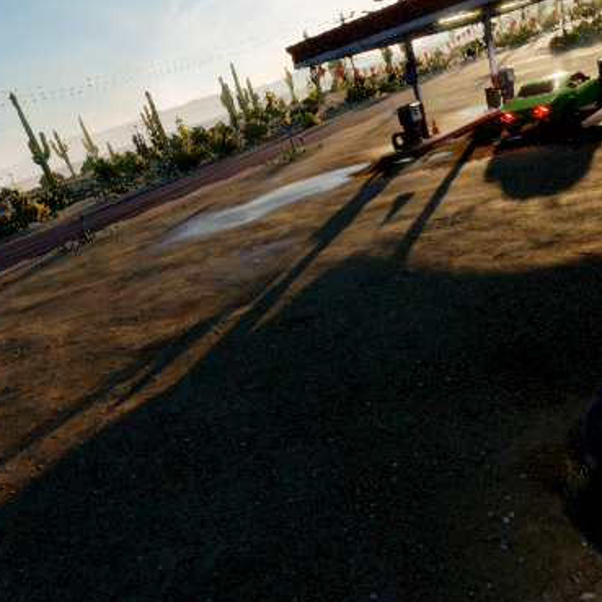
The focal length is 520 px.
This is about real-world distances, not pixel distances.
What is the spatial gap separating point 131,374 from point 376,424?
15.9 ft

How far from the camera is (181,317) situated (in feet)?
34.6

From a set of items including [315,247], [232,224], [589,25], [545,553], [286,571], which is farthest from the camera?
[589,25]

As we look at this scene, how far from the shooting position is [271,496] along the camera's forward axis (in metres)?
5.03

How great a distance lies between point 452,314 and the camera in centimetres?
723

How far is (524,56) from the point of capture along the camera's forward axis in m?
47.7

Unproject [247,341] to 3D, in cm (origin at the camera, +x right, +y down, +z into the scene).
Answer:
(-87, 67, 857)

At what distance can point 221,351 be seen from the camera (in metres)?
8.54

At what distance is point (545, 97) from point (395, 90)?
38.7 m

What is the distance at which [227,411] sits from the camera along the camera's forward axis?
670 cm

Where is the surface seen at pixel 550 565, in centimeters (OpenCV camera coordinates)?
(170, 180, 347)

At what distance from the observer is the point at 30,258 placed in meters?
21.5

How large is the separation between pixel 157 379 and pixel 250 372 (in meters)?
1.71

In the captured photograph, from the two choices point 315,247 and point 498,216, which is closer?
point 498,216

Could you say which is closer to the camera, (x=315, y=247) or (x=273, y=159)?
(x=315, y=247)

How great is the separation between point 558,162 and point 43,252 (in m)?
19.6

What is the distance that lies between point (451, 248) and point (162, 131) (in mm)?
62572

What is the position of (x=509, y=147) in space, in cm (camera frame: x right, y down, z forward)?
(642, -470, 1585)

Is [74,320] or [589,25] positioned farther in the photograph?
[589,25]

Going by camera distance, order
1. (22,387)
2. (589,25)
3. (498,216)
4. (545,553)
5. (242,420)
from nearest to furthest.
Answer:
(545,553), (242,420), (22,387), (498,216), (589,25)

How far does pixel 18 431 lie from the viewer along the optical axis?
26.5 feet

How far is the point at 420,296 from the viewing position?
26.5ft

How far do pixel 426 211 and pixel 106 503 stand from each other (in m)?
9.19
